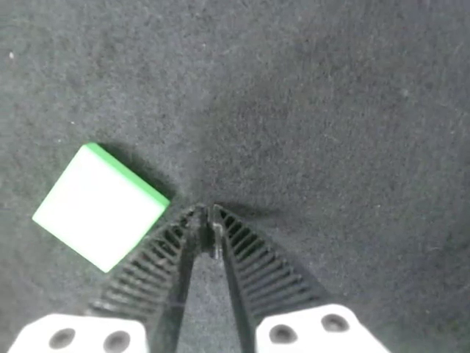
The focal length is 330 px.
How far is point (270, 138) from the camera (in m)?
0.117
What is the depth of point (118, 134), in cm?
12.0
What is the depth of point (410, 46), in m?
0.109
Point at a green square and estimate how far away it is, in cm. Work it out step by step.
Location: (100, 209)
Opposite edges: (71, 247), (129, 170)
Apparent size = √((129 − 71)² + (247 − 170)²) = 96 px
Actual size ≈ 3.6 cm
Distance = focal length × actual size / apparent size = 330 × 3.6 / 96 = 12.4 cm
